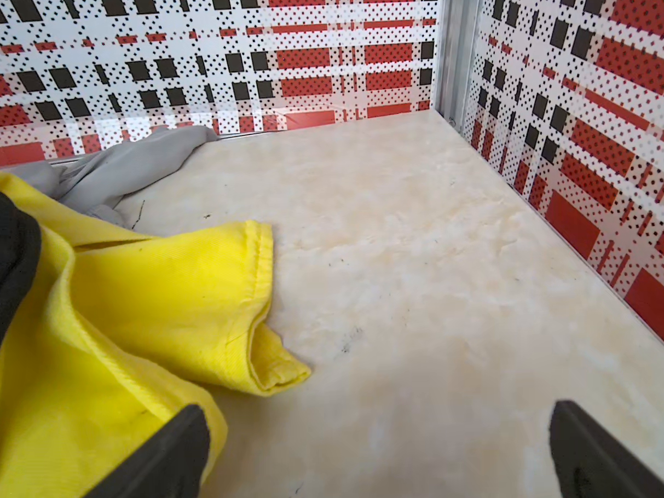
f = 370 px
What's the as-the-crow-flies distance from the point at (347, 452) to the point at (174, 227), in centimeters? Approx. 24.2 cm
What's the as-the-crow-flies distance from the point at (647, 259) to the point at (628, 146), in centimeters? Approx. 9.0 cm
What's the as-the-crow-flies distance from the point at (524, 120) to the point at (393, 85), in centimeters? Approx. 19.3 cm
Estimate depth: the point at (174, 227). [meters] Approx. 0.353 m
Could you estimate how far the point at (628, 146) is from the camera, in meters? Approx. 0.269 m
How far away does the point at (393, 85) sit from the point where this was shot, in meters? Approx. 0.503 m
